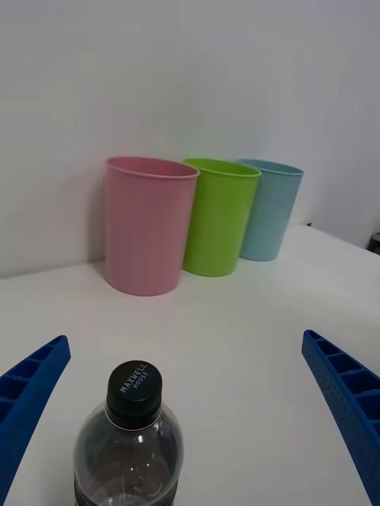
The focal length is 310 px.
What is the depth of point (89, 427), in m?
0.187
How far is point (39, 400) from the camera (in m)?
0.115
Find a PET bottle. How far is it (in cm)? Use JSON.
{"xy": [129, 443], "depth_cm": 17.2}
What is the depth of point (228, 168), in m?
0.713
